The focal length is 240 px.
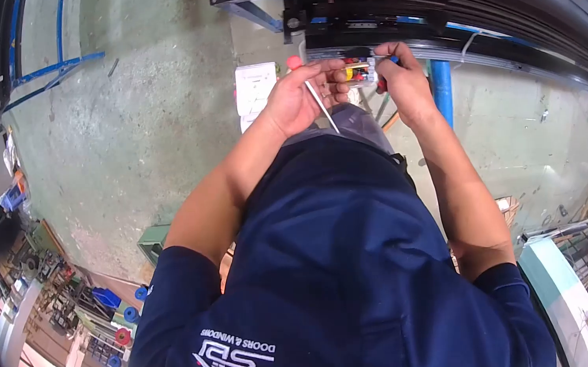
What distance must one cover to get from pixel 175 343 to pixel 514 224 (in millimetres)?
2719

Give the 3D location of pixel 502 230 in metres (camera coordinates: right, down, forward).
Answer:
(0.298, 0.073, 0.249)

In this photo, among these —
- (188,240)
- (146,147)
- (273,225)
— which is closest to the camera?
(273,225)

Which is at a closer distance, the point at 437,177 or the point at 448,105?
the point at 437,177

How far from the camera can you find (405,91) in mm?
281

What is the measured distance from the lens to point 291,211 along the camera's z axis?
27.2 centimetres

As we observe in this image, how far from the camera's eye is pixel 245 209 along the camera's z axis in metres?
0.354

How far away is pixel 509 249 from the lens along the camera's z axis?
0.235 m

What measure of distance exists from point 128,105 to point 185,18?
2.244 ft

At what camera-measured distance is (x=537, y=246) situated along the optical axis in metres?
1.573

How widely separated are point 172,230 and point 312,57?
1.269ft

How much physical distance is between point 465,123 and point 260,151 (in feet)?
4.729

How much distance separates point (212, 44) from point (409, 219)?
4.163 feet

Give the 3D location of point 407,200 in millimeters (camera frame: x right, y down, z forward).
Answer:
(137, 22, 272)

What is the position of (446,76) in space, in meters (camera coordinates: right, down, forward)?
(0.360, -0.257, 0.454)

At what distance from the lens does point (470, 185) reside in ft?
0.889

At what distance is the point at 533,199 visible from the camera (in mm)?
1426

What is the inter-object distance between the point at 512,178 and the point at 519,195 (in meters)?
0.269

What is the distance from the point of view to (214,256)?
33.1 cm

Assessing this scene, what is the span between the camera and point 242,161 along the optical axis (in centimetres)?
34.5

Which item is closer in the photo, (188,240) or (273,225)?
(273,225)

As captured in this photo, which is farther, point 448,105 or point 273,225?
point 448,105

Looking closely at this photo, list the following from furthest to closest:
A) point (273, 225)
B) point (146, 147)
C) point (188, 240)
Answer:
point (146, 147)
point (188, 240)
point (273, 225)
